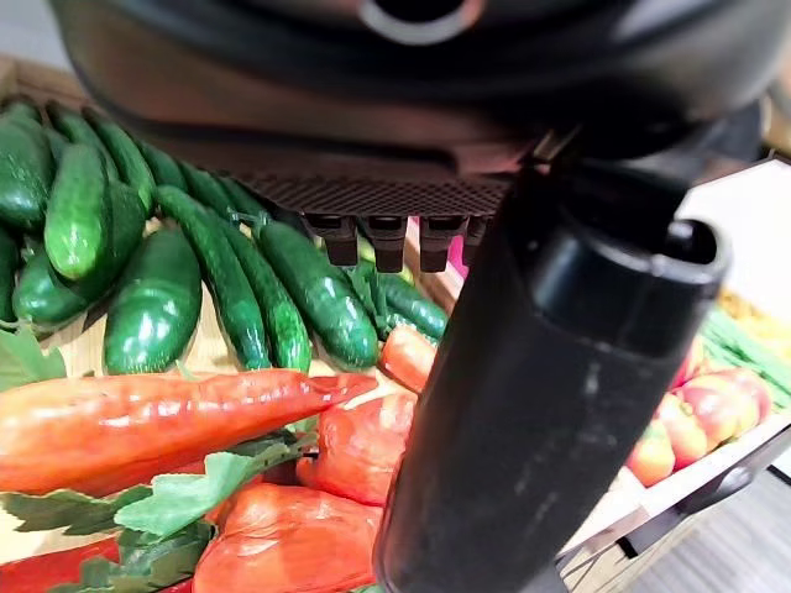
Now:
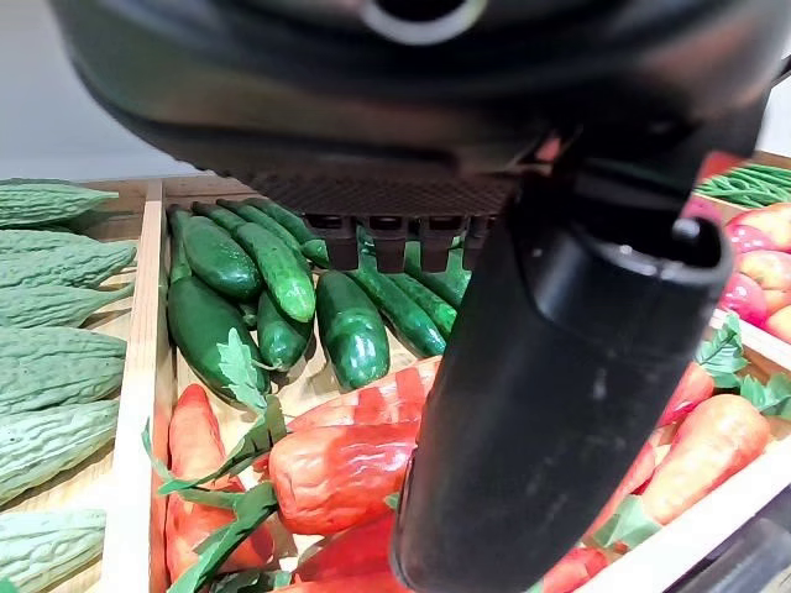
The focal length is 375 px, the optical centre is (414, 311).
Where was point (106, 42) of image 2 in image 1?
on the gripper
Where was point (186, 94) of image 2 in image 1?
on the gripper
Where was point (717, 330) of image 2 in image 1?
hidden
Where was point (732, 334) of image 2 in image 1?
hidden
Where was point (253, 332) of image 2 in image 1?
[17, 274]
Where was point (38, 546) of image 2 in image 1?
out of view
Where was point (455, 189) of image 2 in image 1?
on the gripper
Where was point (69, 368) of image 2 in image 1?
out of view
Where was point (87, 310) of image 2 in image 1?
out of view
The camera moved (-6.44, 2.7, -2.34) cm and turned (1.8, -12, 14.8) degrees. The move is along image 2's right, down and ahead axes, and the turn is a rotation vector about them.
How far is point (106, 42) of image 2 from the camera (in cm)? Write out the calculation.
In image 1: it moves with the camera, so can't triangulate
Depth by eye ~ 4.3 cm
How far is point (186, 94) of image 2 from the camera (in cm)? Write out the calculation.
In image 1: it moves with the camera, so can't triangulate
Depth by eye ~ 4.6 cm
